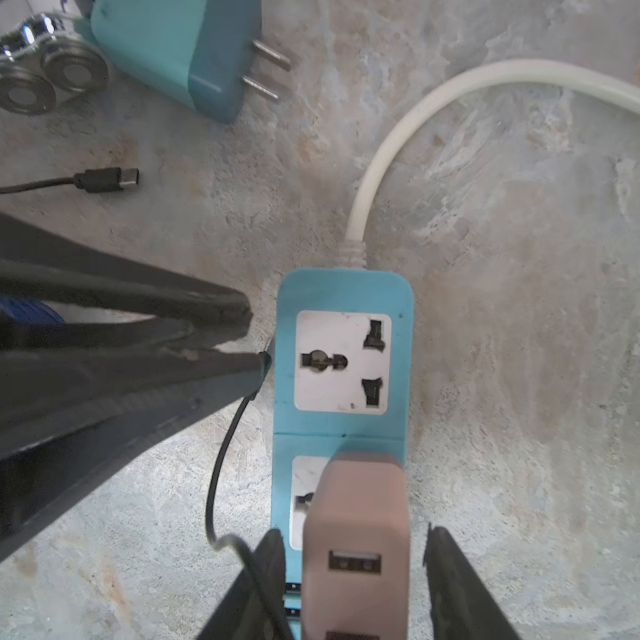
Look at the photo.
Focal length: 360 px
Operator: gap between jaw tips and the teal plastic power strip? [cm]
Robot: ~6.9 centimeters
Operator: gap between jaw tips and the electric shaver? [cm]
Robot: ~18.8 centimeters
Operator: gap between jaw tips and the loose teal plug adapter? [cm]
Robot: ~15.7 centimeters
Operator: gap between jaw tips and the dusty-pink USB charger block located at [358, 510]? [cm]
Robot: ~1.5 centimeters
